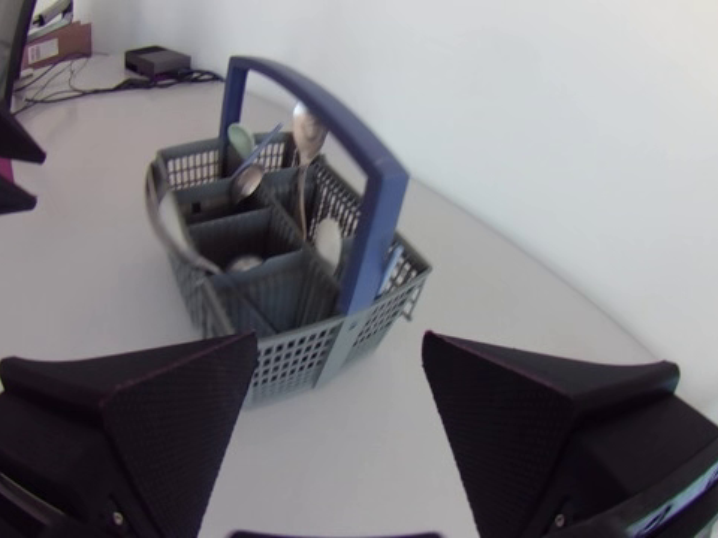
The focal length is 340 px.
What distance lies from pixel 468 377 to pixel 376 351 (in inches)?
9.68

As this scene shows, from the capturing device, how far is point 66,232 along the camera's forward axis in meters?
0.30

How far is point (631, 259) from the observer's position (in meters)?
0.42

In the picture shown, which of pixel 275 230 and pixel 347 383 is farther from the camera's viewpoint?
pixel 347 383

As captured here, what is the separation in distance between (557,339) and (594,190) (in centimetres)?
23.3

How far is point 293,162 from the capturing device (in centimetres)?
32.3

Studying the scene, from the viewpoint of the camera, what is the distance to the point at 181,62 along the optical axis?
67.9cm

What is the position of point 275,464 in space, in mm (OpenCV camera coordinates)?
(-61, 150, 224)

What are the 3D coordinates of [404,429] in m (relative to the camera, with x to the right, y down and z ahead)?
(0.041, 0.140, 0.272)

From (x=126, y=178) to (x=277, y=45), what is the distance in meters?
0.44

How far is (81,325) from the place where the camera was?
0.24 meters

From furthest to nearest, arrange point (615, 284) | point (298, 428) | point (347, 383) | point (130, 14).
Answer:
point (130, 14)
point (615, 284)
point (347, 383)
point (298, 428)

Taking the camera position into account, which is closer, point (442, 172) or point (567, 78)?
point (567, 78)

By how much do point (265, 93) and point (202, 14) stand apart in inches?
13.80

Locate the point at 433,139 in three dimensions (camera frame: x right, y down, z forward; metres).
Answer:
(0.127, -0.217, 0.538)

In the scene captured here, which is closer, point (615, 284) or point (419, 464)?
point (419, 464)

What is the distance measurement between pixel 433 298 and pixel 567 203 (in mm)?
284

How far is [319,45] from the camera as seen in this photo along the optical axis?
550mm

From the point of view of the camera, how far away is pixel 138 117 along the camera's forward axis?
0.52 m

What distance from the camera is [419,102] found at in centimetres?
51.6

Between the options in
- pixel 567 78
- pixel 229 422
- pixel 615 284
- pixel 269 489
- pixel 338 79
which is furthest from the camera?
pixel 338 79

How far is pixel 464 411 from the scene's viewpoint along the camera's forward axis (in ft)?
0.27

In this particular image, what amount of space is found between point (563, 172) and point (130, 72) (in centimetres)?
107.4
